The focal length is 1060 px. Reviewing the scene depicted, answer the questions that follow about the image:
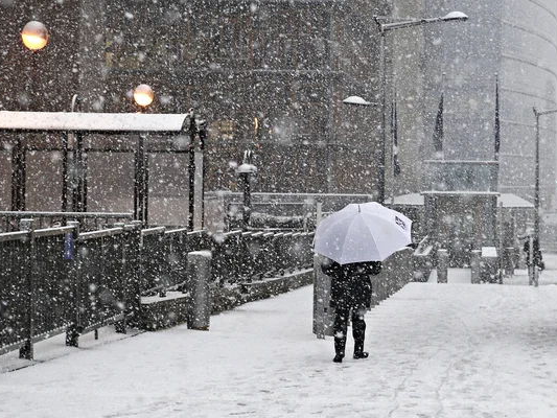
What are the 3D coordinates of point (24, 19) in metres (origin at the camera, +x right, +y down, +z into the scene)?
(-6.79, -5.07, 28.19)

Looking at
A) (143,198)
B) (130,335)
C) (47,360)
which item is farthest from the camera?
(143,198)

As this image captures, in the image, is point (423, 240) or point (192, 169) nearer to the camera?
point (192, 169)

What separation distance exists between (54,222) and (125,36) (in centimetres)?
3996

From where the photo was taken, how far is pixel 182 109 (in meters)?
58.9

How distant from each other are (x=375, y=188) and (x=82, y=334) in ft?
179

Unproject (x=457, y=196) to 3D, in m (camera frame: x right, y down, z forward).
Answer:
(11.20, -0.75, 66.38)

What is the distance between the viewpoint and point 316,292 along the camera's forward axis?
1346cm

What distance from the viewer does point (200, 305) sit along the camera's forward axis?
1415 cm

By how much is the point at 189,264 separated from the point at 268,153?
148 feet

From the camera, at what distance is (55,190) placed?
952 inches

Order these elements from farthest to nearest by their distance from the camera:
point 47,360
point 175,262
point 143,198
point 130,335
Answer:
point 143,198 > point 175,262 > point 130,335 > point 47,360

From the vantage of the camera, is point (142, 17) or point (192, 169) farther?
point (142, 17)

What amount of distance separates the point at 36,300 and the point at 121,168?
13.5m

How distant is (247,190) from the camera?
2709 centimetres

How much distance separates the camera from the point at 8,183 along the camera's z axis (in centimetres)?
2378

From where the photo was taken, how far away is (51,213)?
690 inches

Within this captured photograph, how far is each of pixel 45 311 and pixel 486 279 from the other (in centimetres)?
3541

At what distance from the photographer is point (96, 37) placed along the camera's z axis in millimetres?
36992

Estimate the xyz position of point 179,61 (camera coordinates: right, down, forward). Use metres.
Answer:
(-5.56, -8.28, 59.07)

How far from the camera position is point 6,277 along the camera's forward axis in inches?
377

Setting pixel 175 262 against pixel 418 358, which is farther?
pixel 175 262

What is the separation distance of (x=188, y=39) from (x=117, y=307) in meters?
48.0
